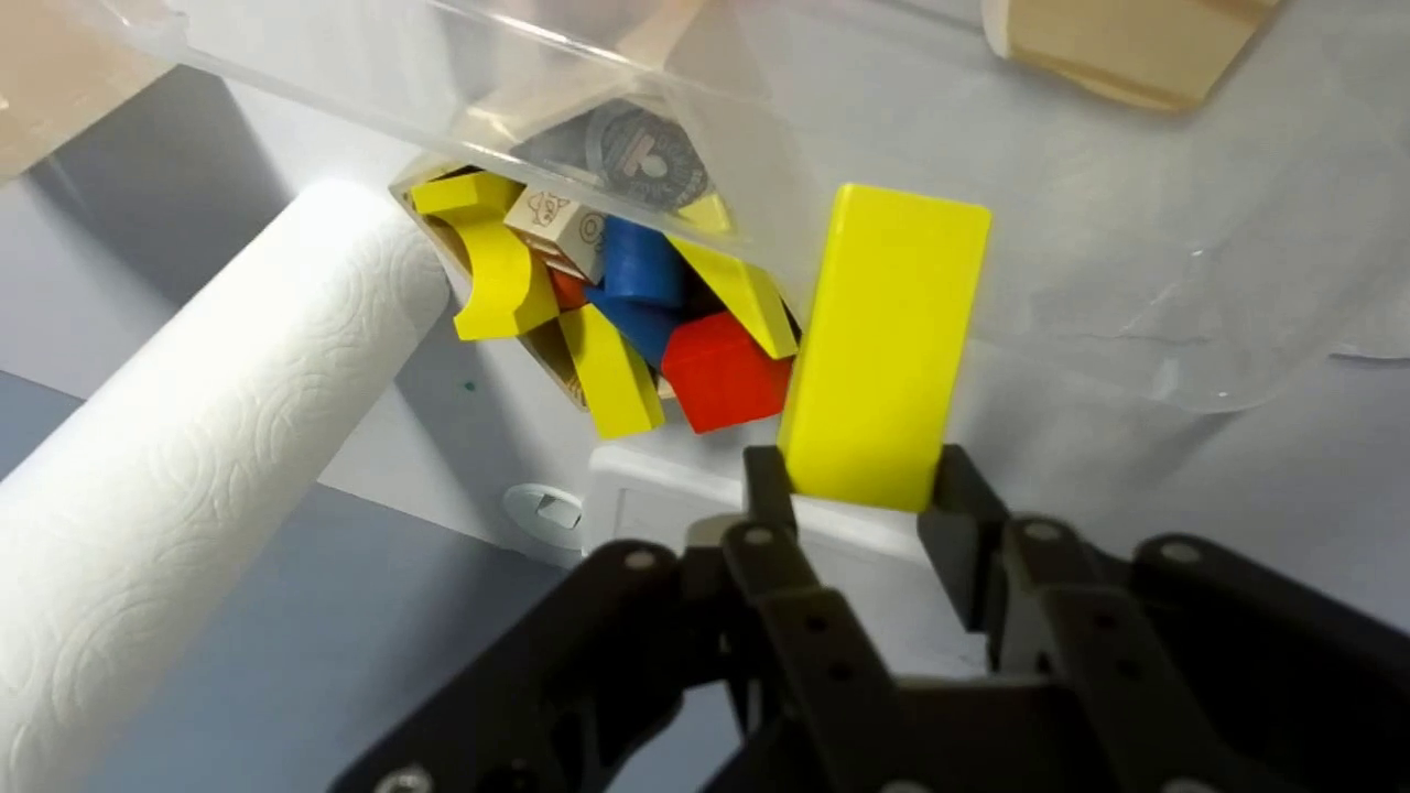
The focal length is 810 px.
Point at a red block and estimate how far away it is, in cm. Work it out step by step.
Pixel: (727, 372)
Edge pixels: (711, 315), (744, 423)
Size in pixels = sqrt((744 - 711)^2 + (423 - 315)^2) = 113 px
Physical size ≈ 4.4 cm
Depth = focal length * physical size / size in pixels = 810 * 4.4 / 113 = 31.5 cm
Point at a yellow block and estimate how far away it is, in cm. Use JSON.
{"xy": [891, 341], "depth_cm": 15.9}
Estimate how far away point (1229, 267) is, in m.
0.301
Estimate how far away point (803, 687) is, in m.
0.086
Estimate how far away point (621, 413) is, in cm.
35.6
